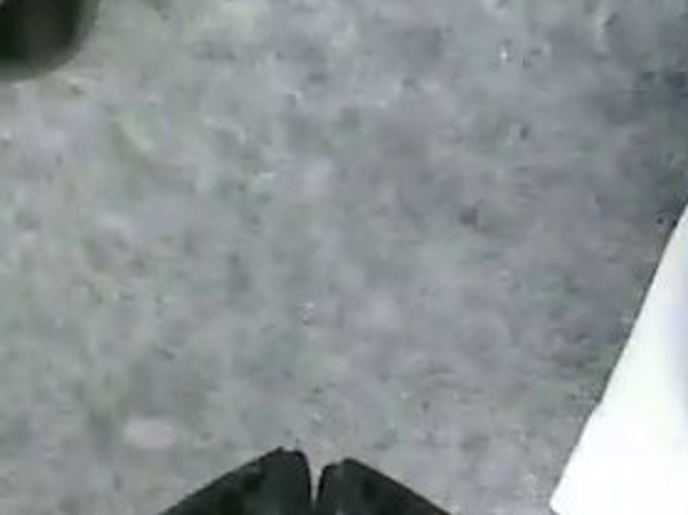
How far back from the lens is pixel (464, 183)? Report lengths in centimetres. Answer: 18.8 centimetres
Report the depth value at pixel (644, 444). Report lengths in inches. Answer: 7.1 inches
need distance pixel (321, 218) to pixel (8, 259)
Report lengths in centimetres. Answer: 5.5 centimetres
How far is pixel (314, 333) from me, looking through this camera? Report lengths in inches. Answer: 7.9 inches
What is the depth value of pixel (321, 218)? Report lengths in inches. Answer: 7.5 inches
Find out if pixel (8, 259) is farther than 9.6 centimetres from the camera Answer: yes
